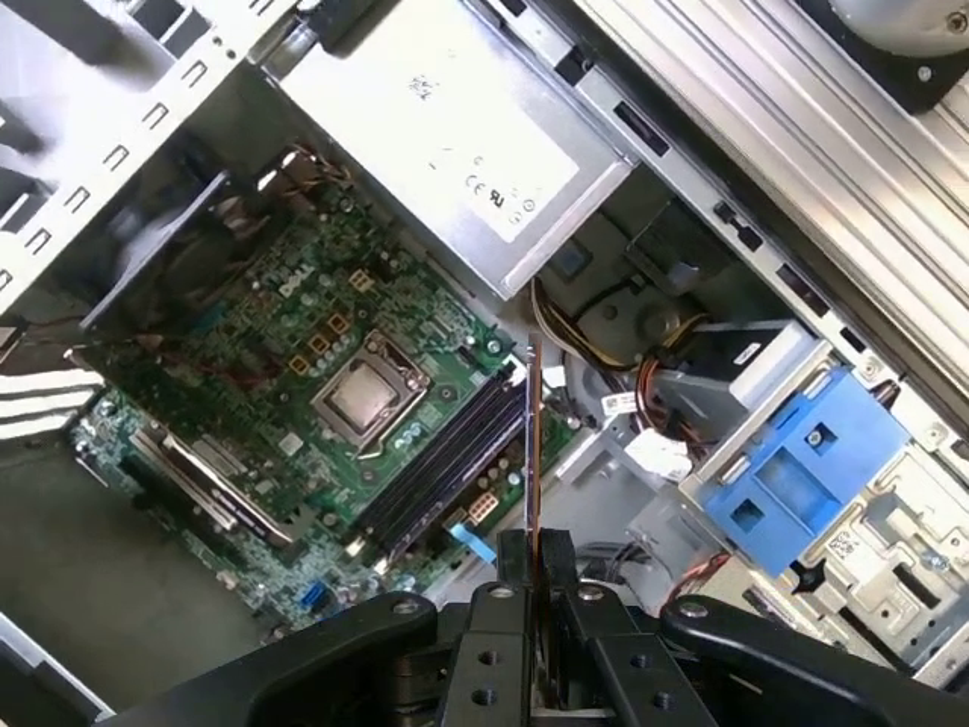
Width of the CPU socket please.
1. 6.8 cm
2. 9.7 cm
1.

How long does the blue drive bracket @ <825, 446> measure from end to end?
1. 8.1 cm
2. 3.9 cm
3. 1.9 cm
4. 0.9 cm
1.

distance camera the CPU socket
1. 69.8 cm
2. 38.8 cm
2.

